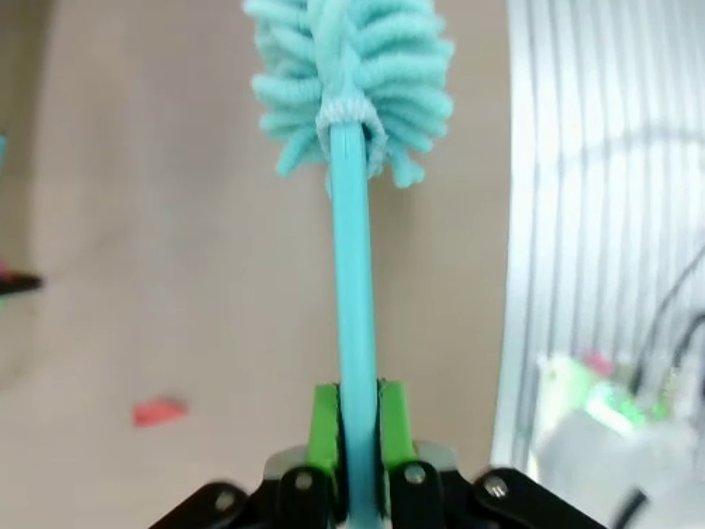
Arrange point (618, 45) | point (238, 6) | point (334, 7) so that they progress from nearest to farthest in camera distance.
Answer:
point (334, 7) → point (238, 6) → point (618, 45)

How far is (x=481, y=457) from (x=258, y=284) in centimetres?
23.9

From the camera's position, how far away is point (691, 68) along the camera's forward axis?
0.532 metres

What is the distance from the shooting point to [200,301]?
397 millimetres

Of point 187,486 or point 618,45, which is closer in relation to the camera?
point 187,486

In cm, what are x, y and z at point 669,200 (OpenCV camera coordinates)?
(38.8, -7.8, 54.0)

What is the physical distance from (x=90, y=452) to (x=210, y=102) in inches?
12.92

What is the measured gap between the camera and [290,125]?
147mm

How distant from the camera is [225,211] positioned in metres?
0.393

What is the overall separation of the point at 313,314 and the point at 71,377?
227mm

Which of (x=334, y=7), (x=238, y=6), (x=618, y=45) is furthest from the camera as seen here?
(x=618, y=45)

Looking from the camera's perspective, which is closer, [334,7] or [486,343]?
[334,7]

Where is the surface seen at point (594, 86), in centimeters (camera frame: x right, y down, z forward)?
(28.7, -20.9, 53.2)

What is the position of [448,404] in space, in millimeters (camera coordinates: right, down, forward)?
(79, 115, 405)

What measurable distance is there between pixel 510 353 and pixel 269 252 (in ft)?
0.991

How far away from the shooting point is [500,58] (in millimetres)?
390

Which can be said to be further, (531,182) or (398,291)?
(531,182)

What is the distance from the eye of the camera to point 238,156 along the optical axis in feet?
1.282

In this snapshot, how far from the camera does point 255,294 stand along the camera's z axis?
0.398 meters

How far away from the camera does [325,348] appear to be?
1.316ft

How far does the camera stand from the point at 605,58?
0.530 m

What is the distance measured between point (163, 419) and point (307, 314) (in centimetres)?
15.5

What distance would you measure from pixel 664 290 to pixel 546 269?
16.7 centimetres
